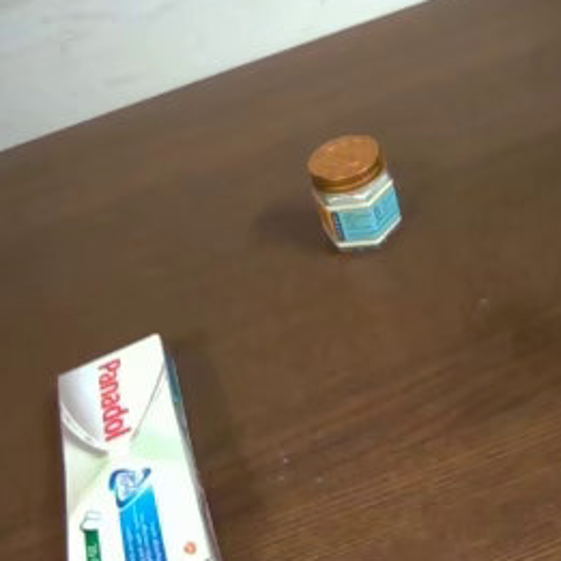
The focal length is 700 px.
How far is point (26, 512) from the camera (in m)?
0.30
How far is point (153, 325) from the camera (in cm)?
37.5
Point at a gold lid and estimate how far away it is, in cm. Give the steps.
Position in the image: (344, 162)
Edge pixels: (310, 176), (381, 152)
Size in pixels = sqrt((381 - 310)**2 + (176 - 152)**2) = 75 px
Real size ~ 3.9 cm
Distance from the camera = focal length * real size / size in pixels = 700 * 3.9 / 75 = 36.4 cm
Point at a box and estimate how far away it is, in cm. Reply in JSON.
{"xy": [138, 529], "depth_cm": 24.7}
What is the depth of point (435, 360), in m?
0.31
